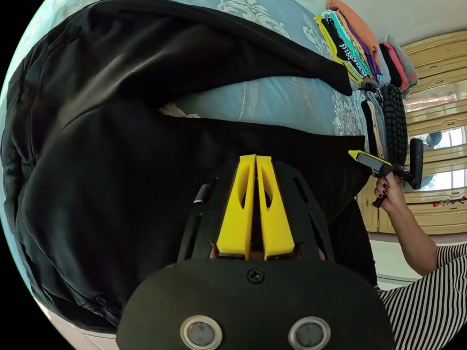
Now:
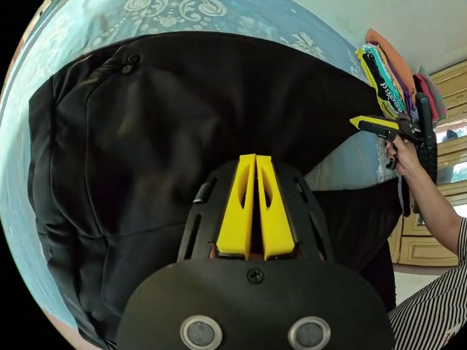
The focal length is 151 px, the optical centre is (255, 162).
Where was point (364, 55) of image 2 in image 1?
[323, 20]
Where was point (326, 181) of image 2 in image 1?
[254, 116]
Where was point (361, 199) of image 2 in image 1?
[309, 143]
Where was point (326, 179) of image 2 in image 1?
[254, 113]
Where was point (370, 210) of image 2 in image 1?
[326, 158]
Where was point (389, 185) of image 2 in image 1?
[351, 140]
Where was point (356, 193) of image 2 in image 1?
[300, 135]
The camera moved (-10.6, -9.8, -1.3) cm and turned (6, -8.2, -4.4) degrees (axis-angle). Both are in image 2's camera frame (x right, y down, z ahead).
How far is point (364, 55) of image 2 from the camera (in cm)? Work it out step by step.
In image 1: (323, 20)
Lens distortion: too large to triangulate
Depth ~ 61.8 cm
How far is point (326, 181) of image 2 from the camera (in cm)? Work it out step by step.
In image 1: (254, 116)
Lens distortion: too large to triangulate
Depth ~ 29.9 cm
